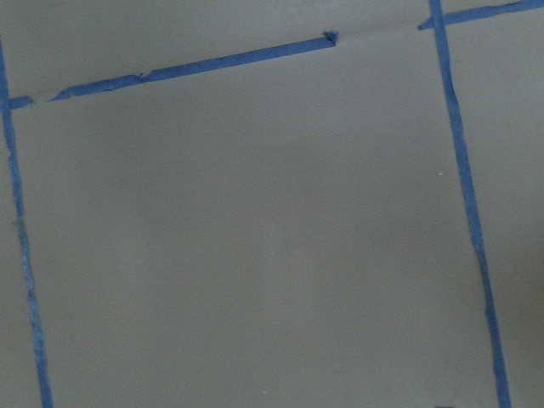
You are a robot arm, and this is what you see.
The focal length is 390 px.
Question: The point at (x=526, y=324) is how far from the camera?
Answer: Depth: 33.2 cm.

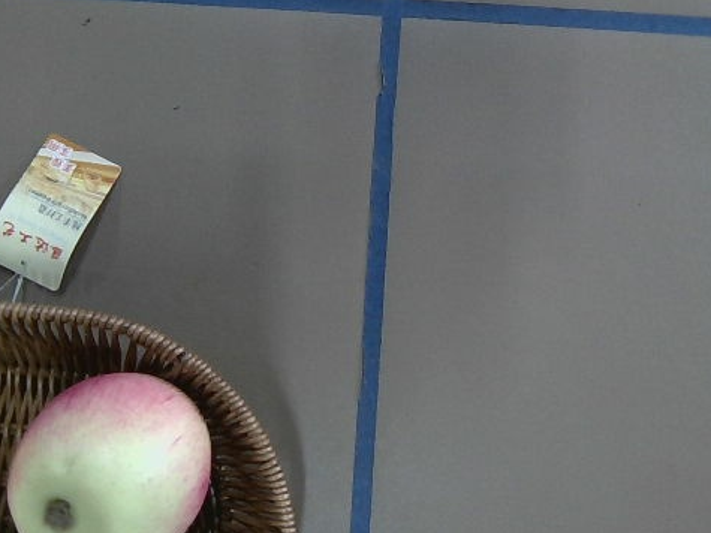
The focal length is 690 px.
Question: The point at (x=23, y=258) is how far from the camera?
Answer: Depth: 35.3 cm.

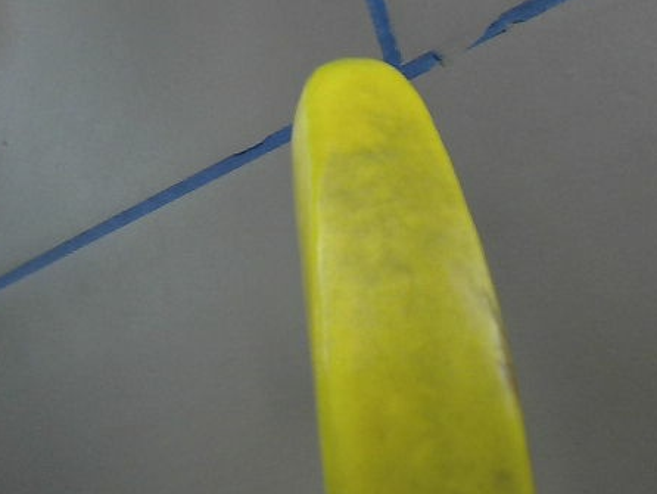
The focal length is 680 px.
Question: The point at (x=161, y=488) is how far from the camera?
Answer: Depth: 39.4 cm.

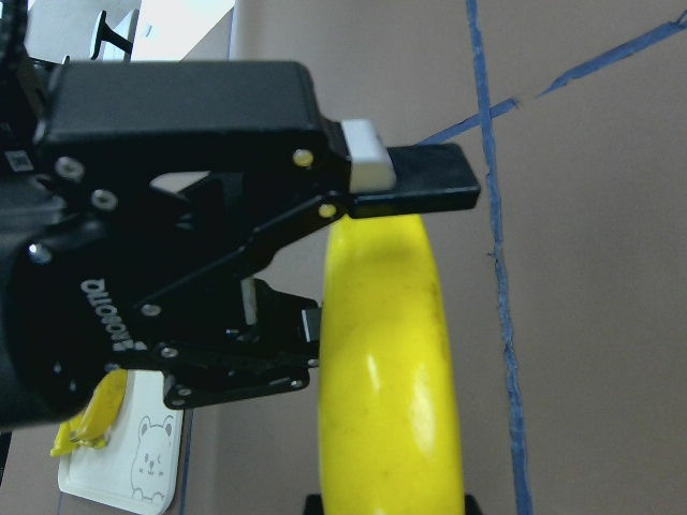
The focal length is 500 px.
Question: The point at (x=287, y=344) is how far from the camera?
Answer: Depth: 19.9 cm.

